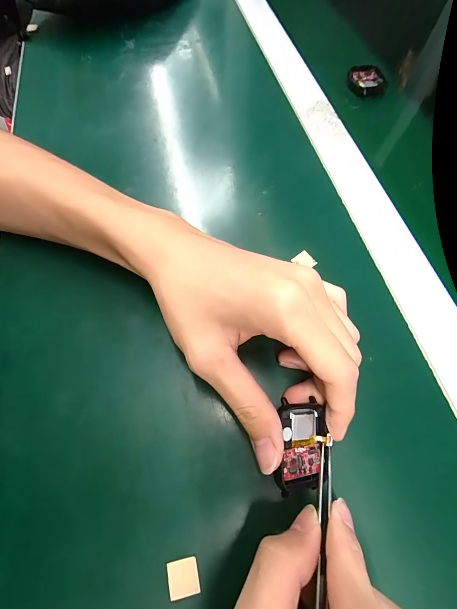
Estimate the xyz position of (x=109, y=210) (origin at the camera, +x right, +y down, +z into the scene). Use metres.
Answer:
(-0.076, -0.060, 0.183)

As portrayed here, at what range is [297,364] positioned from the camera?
0.597 feet

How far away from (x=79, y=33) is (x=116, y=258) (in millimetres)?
397

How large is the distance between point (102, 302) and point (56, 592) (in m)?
0.168

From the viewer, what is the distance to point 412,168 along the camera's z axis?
32.99 inches

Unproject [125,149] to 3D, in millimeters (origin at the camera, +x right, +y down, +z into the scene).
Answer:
(-105, -158, 291)

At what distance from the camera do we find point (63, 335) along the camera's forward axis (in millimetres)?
215

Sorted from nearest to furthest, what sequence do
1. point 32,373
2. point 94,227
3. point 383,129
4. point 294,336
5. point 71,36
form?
point 294,336
point 94,227
point 32,373
point 71,36
point 383,129

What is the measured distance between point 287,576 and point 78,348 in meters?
0.182

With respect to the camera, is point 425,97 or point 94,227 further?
point 425,97

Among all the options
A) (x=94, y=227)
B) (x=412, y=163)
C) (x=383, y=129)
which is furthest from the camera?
(x=412, y=163)

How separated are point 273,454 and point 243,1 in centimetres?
58.8

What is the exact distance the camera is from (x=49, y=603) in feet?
0.485

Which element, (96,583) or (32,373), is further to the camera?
(32,373)

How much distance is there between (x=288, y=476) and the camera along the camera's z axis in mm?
153

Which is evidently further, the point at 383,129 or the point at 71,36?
the point at 383,129

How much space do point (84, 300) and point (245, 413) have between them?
153 millimetres

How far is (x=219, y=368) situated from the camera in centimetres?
14.9

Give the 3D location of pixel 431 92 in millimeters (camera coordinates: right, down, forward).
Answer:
(470, -491, 662)

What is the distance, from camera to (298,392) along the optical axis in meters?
0.175

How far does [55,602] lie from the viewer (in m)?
0.148

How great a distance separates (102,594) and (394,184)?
1.074m

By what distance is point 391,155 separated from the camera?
0.813 metres
